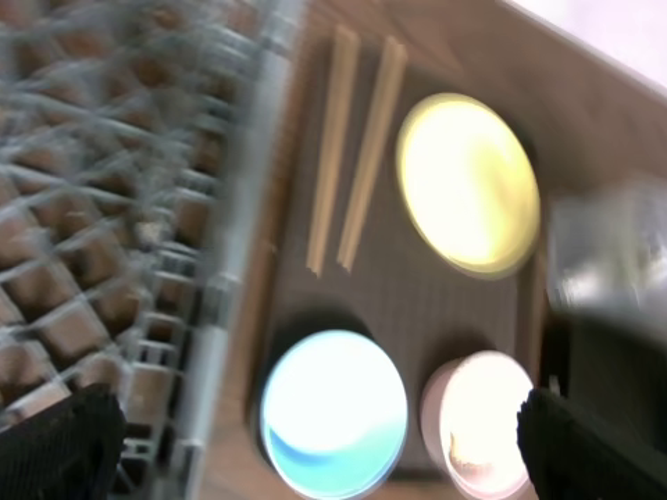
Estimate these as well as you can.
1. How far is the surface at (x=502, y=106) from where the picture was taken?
55.4 cm
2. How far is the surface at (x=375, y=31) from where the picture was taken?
48.3 cm
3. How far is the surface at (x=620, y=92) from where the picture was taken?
67.5 cm
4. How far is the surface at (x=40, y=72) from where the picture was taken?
32.1 cm
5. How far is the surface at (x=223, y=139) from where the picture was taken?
37.8 cm
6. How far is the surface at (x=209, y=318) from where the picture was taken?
27.8 cm
